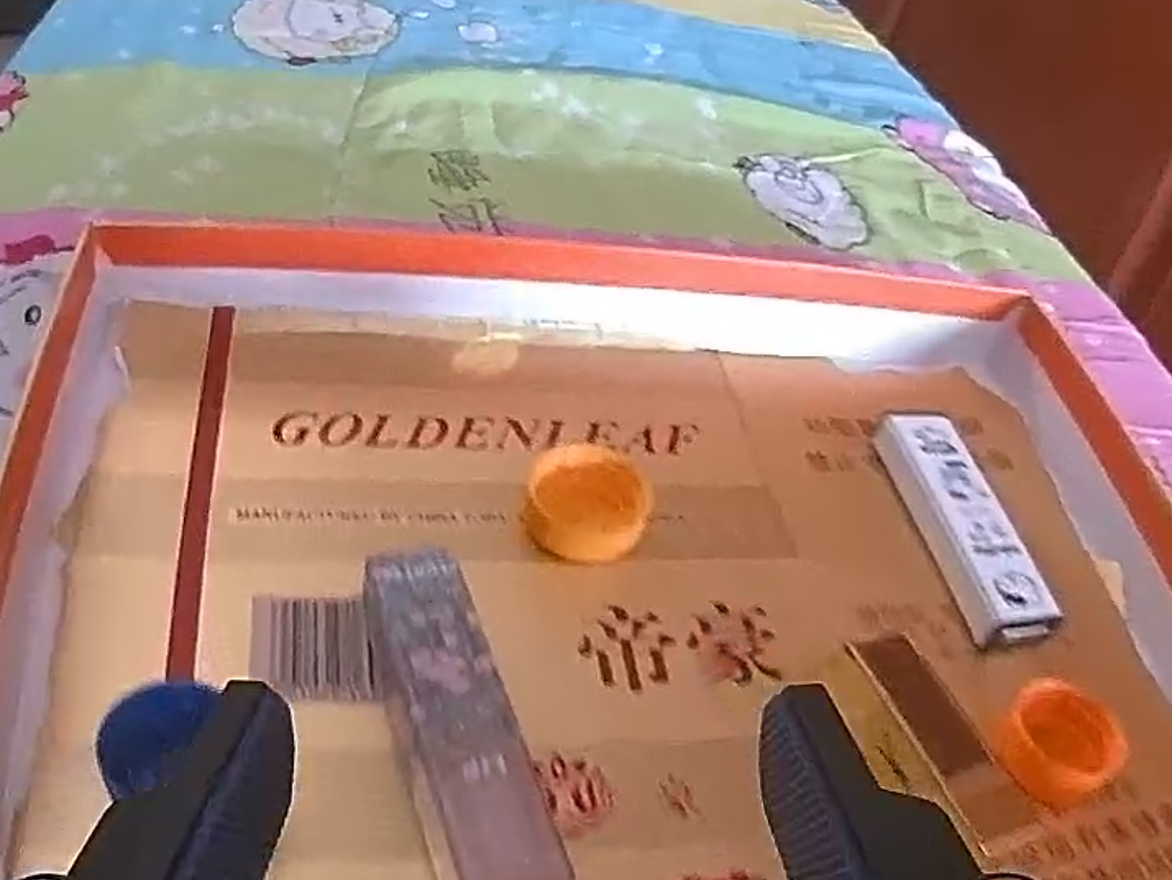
<question>If the orange cap near (1057,741) got shoved toward the yellow-orange cap near (586,503), would it move to the right from the camera's view?</question>
<answer>no</answer>
<question>Which vertical edge of the frame is the closest one to the orange cap near (1057,741), right or left?</question>
<answer>right</answer>
<question>To find the gold box near (931,733) in a copy of this photo rotated 180 degrees, should you look on the left or right?</question>
<answer>left</answer>
